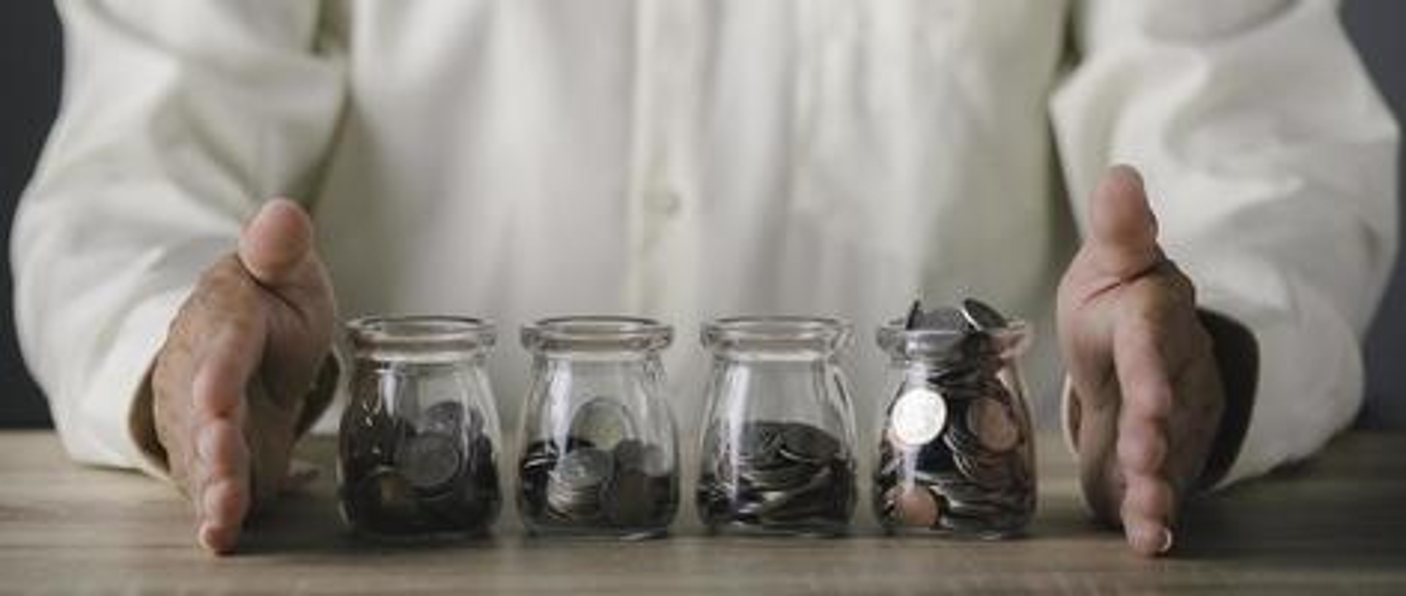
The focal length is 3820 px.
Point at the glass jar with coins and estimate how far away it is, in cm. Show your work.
Position in the image: (954, 424)
Endpoints: (954, 308), (957, 534)
Size in pixels = sqrt((957 - 954)^2 + (534 - 308)^2) = 226 px
Physical size: about 9.0 cm
Distance = focal length * physical size / size in pixels = 3820 * 9.0 / 226 = 152.1 cm
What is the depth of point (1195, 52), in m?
1.994
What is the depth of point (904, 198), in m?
2.074
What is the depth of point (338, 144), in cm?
209.7
